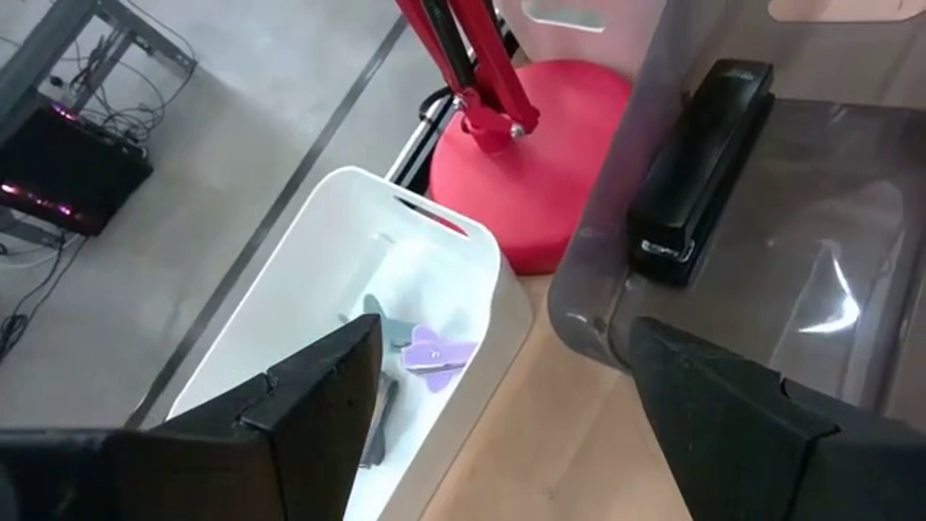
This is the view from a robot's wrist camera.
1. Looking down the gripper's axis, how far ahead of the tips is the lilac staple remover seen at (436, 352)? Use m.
0.131 m
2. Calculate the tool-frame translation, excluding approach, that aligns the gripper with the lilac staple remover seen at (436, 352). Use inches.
1.1 in to the left and 3.1 in down
